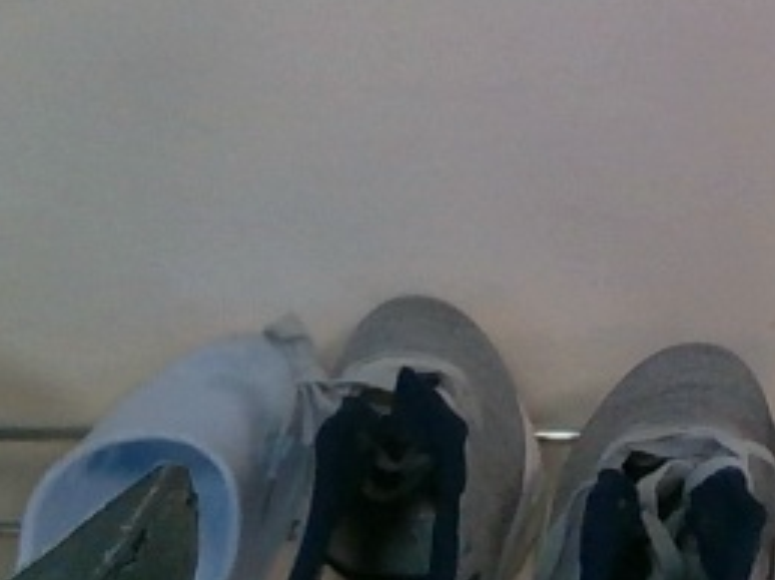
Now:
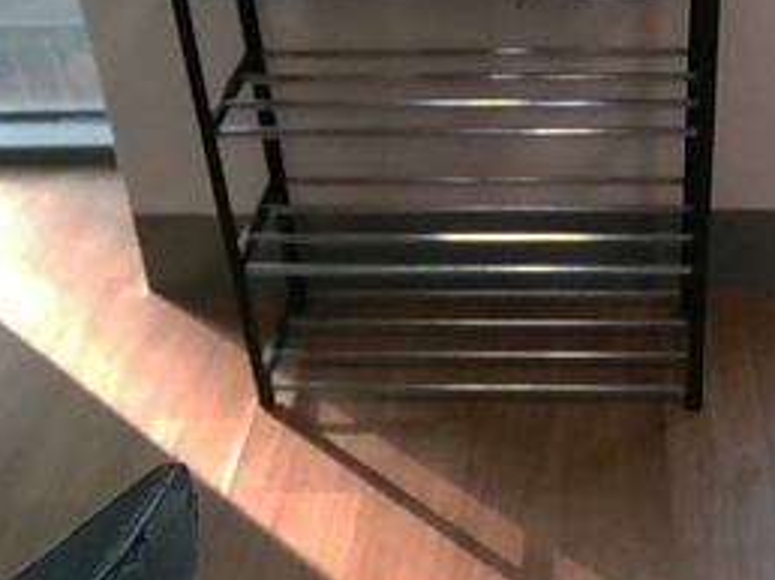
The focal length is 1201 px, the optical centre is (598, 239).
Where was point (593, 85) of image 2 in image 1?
hidden
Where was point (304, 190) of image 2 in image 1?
hidden
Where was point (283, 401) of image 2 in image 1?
hidden
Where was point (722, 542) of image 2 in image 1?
hidden
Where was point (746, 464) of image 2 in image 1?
hidden
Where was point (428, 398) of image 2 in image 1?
hidden
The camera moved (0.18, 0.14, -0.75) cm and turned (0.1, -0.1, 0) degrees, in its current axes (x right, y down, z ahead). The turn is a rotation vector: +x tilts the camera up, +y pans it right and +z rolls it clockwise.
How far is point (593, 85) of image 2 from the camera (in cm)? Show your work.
Same point in image 1: hidden, so can't triangulate
Estimated depth ≈ 128.3 cm
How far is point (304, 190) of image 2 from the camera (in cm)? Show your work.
Same point in image 1: hidden, so can't triangulate
Estimated depth ≈ 136.0 cm
